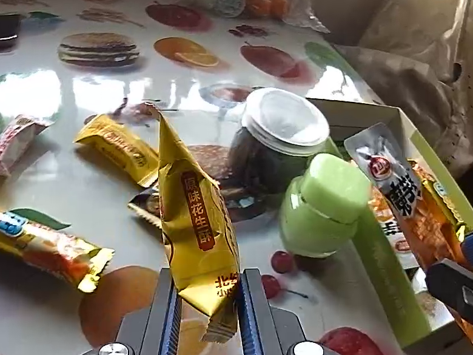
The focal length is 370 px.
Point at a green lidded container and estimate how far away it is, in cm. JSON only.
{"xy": [324, 212], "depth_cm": 23.5}
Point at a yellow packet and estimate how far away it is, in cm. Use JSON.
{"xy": [117, 148], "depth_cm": 27.2}
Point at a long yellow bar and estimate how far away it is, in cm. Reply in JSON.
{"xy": [14, 234], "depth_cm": 19.9}
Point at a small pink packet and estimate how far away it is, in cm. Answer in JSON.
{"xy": [11, 142], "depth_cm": 24.9}
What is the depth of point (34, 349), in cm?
18.1
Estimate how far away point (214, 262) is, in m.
0.105
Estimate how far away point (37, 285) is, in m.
0.206
